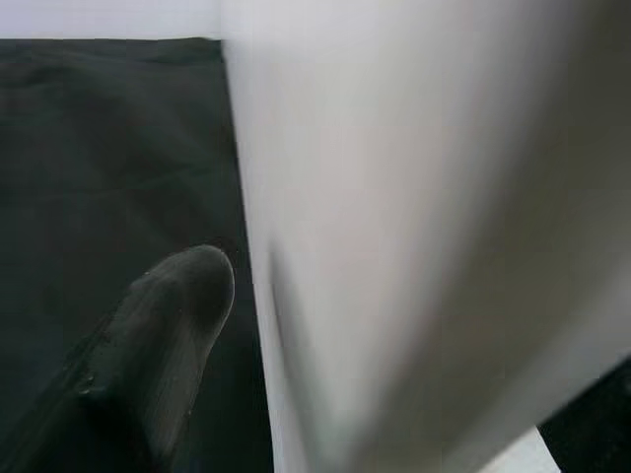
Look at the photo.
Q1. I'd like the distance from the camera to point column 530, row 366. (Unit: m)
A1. 0.066 m

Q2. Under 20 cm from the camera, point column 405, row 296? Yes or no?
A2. yes

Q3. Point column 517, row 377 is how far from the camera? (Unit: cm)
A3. 6.9 cm

